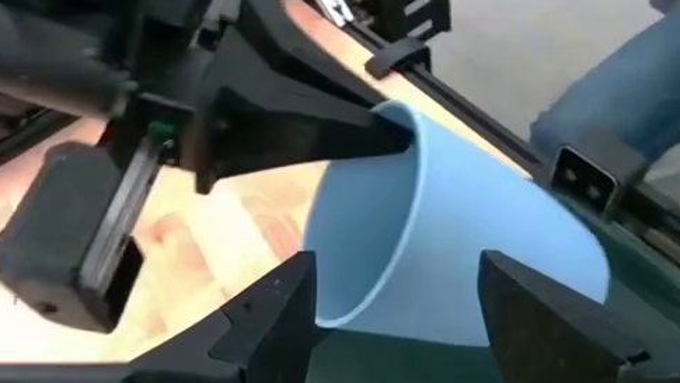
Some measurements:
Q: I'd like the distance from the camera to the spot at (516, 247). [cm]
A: 15.0 centimeters
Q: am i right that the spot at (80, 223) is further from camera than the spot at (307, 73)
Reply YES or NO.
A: NO
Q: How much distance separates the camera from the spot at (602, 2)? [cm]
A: 159.6 centimeters
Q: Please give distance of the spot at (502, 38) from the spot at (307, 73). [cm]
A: 166.2 centimeters
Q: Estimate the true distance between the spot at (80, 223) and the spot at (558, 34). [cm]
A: 176.6 centimeters
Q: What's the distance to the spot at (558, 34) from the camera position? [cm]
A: 156.5 centimeters
